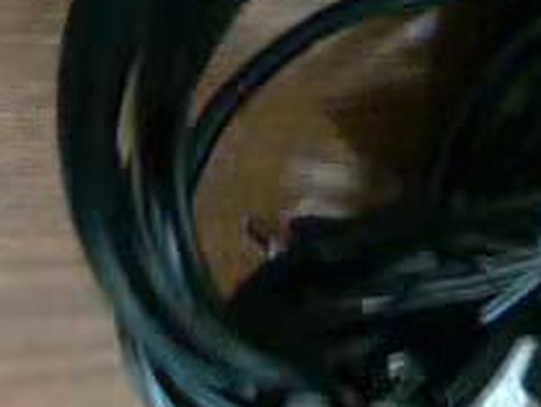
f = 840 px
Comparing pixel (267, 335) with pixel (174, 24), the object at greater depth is pixel (267, 335).
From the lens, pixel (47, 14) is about 11.5 cm away.
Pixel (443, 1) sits 12.0 cm from the camera.
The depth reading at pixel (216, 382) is 12.1 cm.
